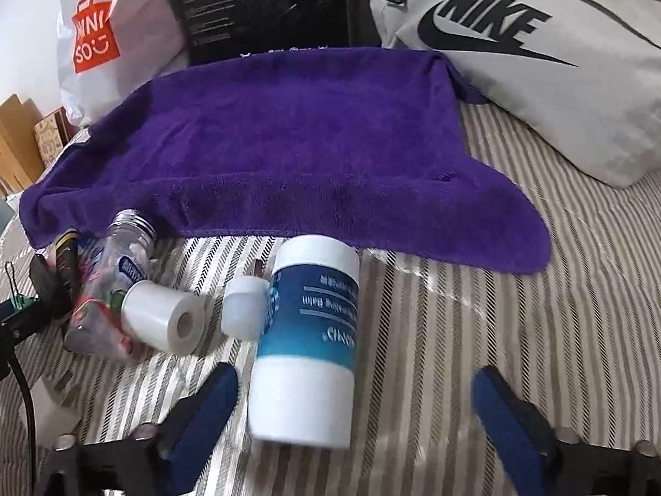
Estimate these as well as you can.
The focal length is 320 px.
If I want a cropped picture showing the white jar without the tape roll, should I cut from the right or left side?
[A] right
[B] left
B
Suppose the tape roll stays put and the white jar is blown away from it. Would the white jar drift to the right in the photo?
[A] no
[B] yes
B
